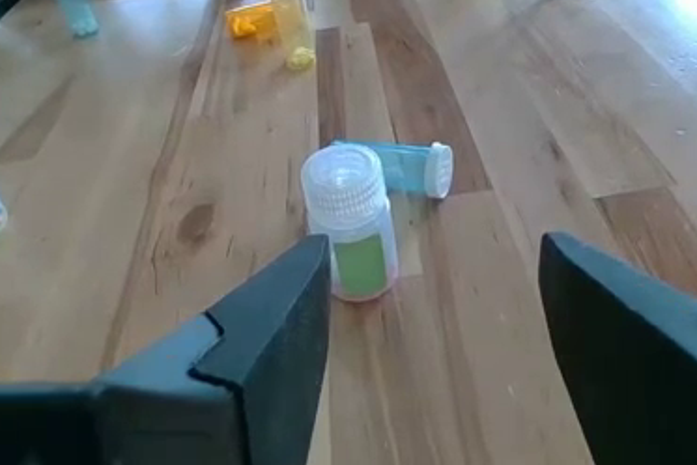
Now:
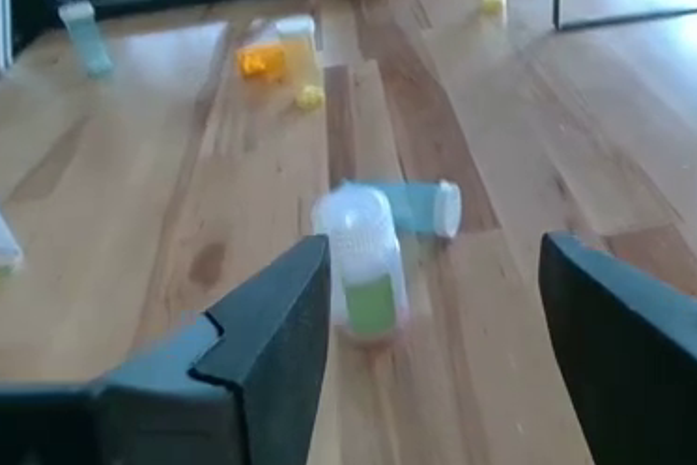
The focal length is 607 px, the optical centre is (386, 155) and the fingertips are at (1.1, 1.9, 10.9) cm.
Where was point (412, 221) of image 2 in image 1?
[402, 181]
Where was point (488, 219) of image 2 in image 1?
[481, 180]
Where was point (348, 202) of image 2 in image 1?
[339, 164]
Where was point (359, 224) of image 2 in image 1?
[350, 185]
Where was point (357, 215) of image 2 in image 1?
[348, 177]
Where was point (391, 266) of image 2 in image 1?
[381, 226]
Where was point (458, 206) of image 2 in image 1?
[450, 167]
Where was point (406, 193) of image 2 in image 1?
[397, 154]
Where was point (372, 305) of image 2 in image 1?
[362, 263]
